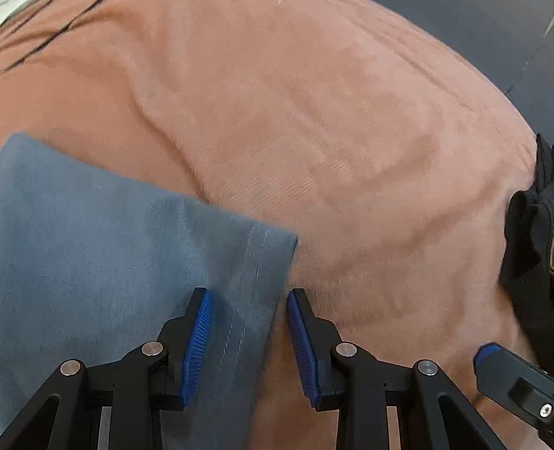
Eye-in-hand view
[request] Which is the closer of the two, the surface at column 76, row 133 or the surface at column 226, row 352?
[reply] Of the surface at column 76, row 133 and the surface at column 226, row 352, the lower depth value goes to the surface at column 226, row 352.
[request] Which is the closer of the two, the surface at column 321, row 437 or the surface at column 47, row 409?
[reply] Of the surface at column 321, row 437 and the surface at column 47, row 409, the lower depth value goes to the surface at column 47, row 409.
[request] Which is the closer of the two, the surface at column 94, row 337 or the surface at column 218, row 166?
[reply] Of the surface at column 94, row 337 and the surface at column 218, row 166, the lower depth value goes to the surface at column 94, row 337.
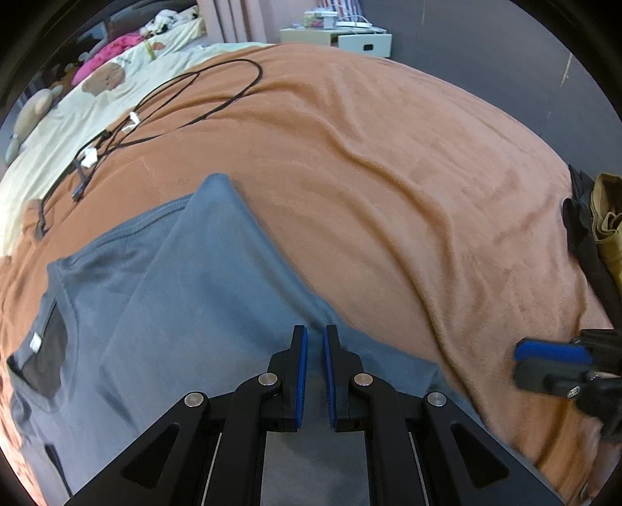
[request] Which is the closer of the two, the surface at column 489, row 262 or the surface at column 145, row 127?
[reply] Of the surface at column 489, row 262 and the surface at column 145, row 127, the lower depth value goes to the surface at column 489, row 262.
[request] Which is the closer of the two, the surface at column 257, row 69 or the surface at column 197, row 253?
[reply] Of the surface at column 257, row 69 and the surface at column 197, row 253, the lower depth value goes to the surface at column 197, row 253.
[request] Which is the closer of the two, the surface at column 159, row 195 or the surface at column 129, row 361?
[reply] Of the surface at column 159, row 195 and the surface at column 129, row 361, the lower depth value goes to the surface at column 129, row 361.
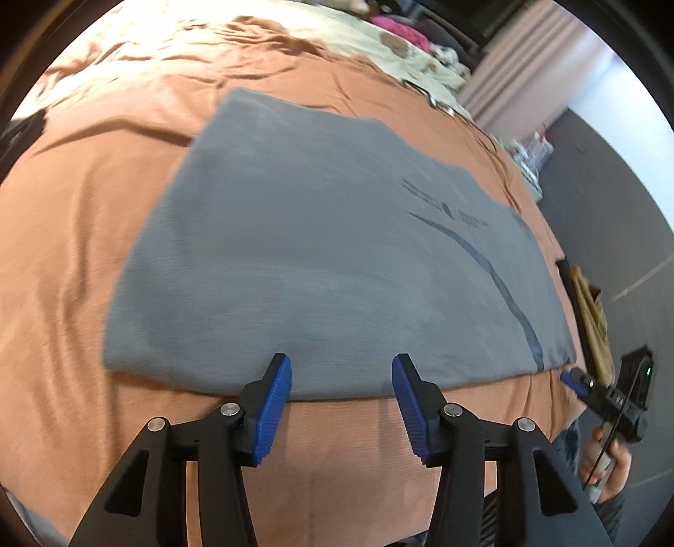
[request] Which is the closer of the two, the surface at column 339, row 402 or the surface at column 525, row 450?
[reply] Of the surface at column 339, row 402 and the surface at column 525, row 450, the lower depth value goes to the surface at column 525, row 450.
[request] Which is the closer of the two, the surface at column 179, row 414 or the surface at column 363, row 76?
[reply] Of the surface at column 179, row 414 and the surface at column 363, row 76, the lower depth value goes to the surface at column 179, row 414.
